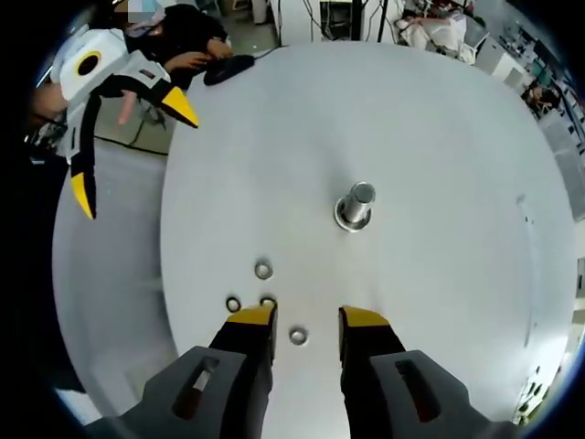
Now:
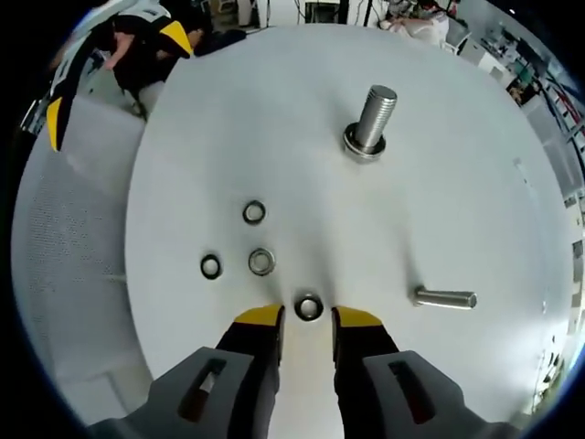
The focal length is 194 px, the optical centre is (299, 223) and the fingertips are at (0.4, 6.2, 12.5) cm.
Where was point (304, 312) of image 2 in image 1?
[296, 338]
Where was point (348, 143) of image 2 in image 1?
[338, 219]
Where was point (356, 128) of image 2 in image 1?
[344, 209]
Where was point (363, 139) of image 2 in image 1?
[350, 218]
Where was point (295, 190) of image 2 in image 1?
[294, 255]
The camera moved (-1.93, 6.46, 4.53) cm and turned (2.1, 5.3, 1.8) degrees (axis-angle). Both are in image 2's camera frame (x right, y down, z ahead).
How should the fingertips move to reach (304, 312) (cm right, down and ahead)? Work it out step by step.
Same point in image 1: (296, 338)
Lens distortion: too large to triangulate
Depth by eye ≈ 12.1 cm
Right of the camera ≈ 0.3 cm
Down from the camera ≈ 6.0 cm
Offset = (right, down, depth) − fingertips = (0.3, 6.0, 12.1) − (0.4, 6.2, 12.5) = (-0.1, -0.2, -0.4) cm
Is that point where the fingertips would close? yes
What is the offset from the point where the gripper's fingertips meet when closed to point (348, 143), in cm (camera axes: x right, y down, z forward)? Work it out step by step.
Same point in image 1: (338, 219)
Lens distortion: too large to triangulate
Depth by eye ≈ 14.0 cm
Right of the camera ≈ 3.8 cm
Down from the camera ≈ -6.3 cm
Offset = (right, down, depth) − fingertips = (3.8, -6.3, 14.0) − (0.4, 6.2, 12.5) = (3.4, -12.5, 1.5) cm
Is that point where the fingertips would close? no
